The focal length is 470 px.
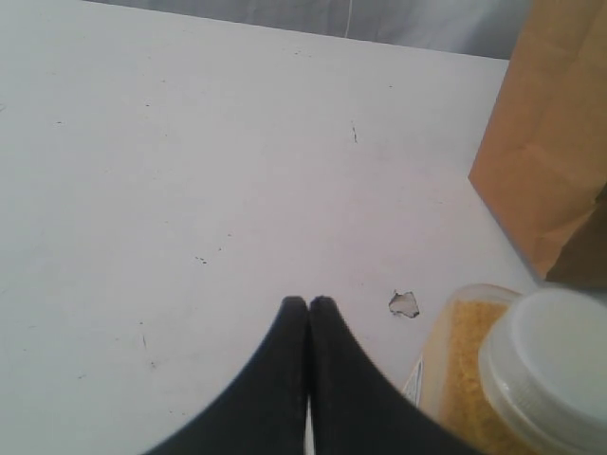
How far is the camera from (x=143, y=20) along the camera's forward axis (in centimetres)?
64.2

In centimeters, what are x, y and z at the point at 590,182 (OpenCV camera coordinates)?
(17.6, -1.4, 28.7)

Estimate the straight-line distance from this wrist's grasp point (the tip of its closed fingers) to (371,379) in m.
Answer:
0.04

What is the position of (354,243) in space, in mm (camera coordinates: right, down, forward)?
(41, 29, 367)

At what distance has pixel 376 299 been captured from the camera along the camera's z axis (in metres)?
0.33

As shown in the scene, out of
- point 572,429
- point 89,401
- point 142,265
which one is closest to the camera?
point 572,429

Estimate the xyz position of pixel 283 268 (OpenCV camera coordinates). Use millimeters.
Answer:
(-13, 45, 337)

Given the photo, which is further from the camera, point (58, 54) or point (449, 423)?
point (58, 54)

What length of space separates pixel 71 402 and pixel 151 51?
0.44 meters

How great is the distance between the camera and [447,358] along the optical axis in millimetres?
154

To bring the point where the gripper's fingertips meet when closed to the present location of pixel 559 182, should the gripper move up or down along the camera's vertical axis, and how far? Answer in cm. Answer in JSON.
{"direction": "up", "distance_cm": 4.8}

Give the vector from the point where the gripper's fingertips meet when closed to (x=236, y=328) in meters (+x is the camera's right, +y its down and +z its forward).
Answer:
(-0.043, 0.045, 0.174)

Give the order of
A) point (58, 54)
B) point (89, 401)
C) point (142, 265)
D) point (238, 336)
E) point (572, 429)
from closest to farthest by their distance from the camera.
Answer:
point (572, 429), point (89, 401), point (238, 336), point (142, 265), point (58, 54)

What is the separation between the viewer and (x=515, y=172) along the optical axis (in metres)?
0.36

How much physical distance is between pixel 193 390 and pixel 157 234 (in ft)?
0.41

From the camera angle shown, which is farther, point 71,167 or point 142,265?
point 71,167

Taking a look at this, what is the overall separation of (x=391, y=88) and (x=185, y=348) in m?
0.42

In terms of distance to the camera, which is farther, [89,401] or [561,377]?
[89,401]

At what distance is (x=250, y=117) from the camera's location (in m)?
0.49

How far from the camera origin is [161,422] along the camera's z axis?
24.5cm

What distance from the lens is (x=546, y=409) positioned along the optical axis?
0.359 feet

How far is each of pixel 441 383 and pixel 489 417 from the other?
0.02m

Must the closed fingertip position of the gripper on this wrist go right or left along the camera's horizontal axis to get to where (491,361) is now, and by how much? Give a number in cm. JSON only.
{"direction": "right", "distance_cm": 4.8}

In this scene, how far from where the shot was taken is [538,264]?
34.1 cm

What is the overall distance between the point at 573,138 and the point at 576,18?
0.242ft

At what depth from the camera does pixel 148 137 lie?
0.44 metres

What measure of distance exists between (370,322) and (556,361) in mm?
202
